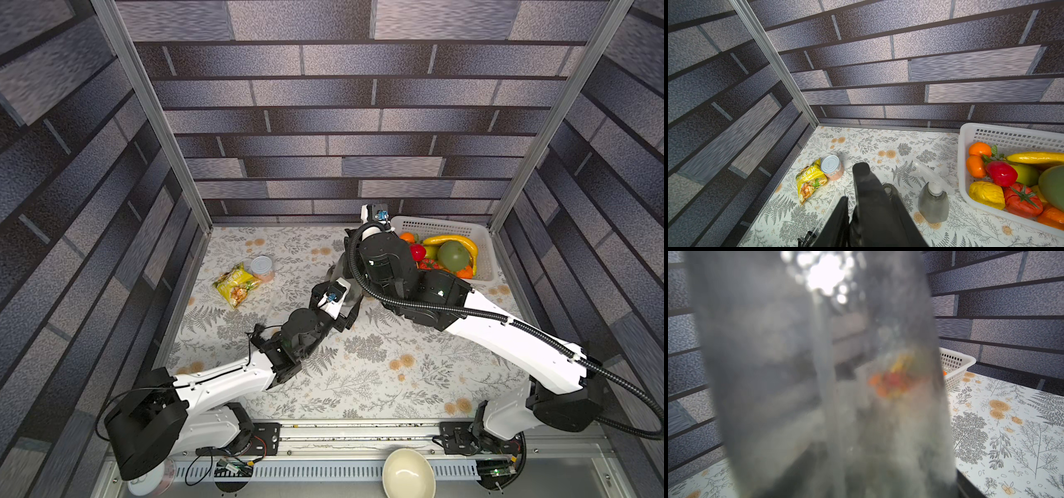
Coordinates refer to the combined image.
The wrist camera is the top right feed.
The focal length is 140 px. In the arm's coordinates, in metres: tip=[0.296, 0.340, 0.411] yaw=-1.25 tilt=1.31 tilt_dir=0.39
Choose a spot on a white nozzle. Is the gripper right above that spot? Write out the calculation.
White nozzle: at (932, 179)
Going straight down, the gripper lands at: (868, 203)
Offset right in the image ≈ 0.093 m
Offset up in the image ≈ 0.111 m
Image right, in the arm's axes = (cos(yaw), sin(yaw)) = (cos(-1.25), sin(-1.25)) = (0.315, -0.949)
Image up, in the arm's axes = (-sin(yaw), cos(yaw)) = (0.949, 0.315)
Move = offset right * image right + offset up * image up = 0.093 * (0.315, -0.949) + 0.111 * (0.949, 0.315) = (0.135, -0.053) m
Goal = tip + move = (0.296, 0.340) + (0.135, -0.053) = (0.431, 0.287) m
Distance to move = sqrt(0.135^2 + (-0.053)^2) = 0.145 m
Lined up (within 0.02 m)? 0.145 >= 0.02, so no
